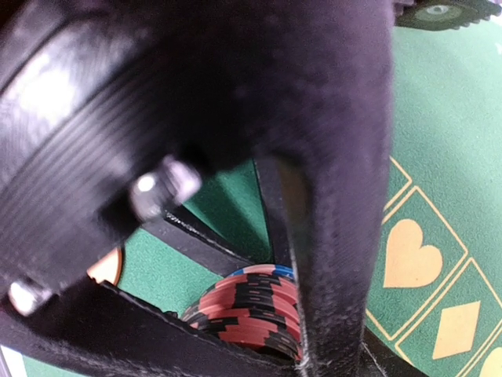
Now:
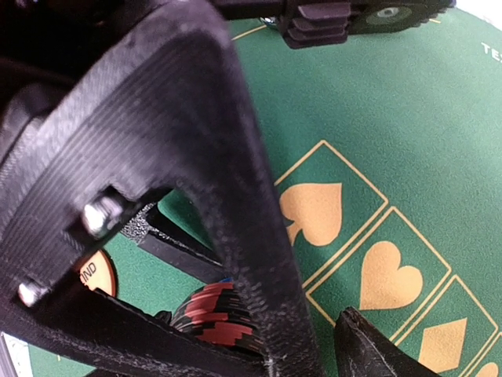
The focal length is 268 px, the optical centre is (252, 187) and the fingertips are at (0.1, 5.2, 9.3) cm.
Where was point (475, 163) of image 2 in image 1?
[489, 153]
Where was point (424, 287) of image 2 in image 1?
[444, 267]
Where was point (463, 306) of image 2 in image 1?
[477, 289]
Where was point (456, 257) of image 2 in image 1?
[472, 240]
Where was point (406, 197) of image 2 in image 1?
[428, 178]
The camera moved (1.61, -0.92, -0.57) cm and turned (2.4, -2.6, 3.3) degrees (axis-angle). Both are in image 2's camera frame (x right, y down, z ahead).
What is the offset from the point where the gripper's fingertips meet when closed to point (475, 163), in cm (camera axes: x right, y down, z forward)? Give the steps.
Match in image 1: (489, 153)
Lens distortion: too large to triangulate
Depth by eye ≈ 10.6 cm
Right of the camera ≈ 11.7 cm
Down from the camera ≈ -1.2 cm
Offset = (right, down, depth) - fingertips = (11.7, -1.2, 10.6) - (0.1, 5.2, 9.3) = (11.6, -6.4, 1.3) cm
If I closed now, would that point be between the fingertips? no
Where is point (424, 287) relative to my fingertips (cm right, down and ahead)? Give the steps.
Match in image 1: (444, 267)
Lens distortion: too large to triangulate
Depth by eye ≈ 9.4 cm
Right of the camera ≈ 7.5 cm
Down from the camera ≈ 4.3 cm
Offset = (right, down, depth) - fingertips = (7.5, 4.3, 9.4) - (0.1, 5.2, 9.3) = (7.4, -0.9, 0.1) cm
If I closed now, would that point be between the fingertips? no
